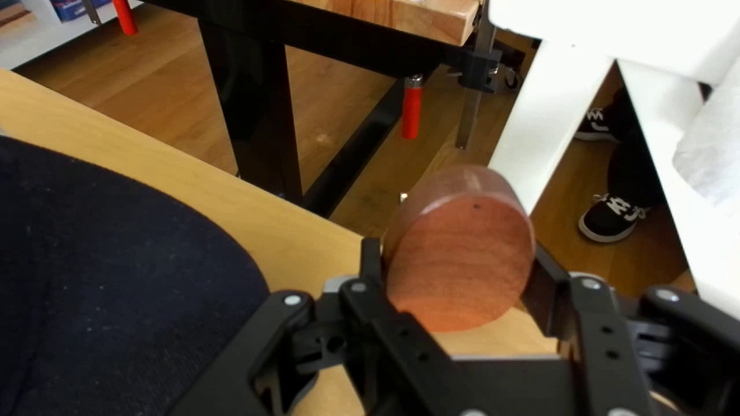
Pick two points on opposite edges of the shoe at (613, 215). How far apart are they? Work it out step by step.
Physical size ≈ 14.5 cm
Edge pixels: (603, 242), (620, 197)
Size in the image = √((620 - 603)² + (242 - 197)²) = 48 px
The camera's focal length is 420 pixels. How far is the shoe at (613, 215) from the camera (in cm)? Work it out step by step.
Distance from the camera = focal length × physical size / size in the image = 420 × 14.5 / 48 = 126.9 cm
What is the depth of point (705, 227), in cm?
21.3
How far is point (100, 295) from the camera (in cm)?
12.9
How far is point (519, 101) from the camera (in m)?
0.211
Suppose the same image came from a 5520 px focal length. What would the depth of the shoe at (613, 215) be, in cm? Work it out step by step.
Distance from the camera = focal length × physical size / size in the image = 5520 × 14.5 / 48 = 1667.5 cm
